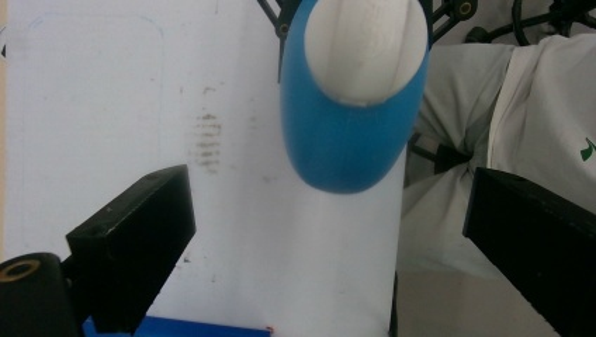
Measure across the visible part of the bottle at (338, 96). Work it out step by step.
Physical span ≈ 4.8 cm
Opposite edges: (281, 96), (420, 96)
Span in pixels = 420 − 281 = 139 px
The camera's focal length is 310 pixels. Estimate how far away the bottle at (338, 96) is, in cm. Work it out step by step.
Distance = focal length × physical span ÷ span in pixels = 310 × 4.8 ÷ 139 = 10.7 cm
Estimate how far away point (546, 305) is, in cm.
6.9
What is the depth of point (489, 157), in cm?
45.3
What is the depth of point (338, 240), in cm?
36.9
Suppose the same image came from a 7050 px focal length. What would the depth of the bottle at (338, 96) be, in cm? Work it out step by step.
Distance = focal length × physical span ÷ span in pixels = 7050 × 4.8 ÷ 139 = 243.5 cm
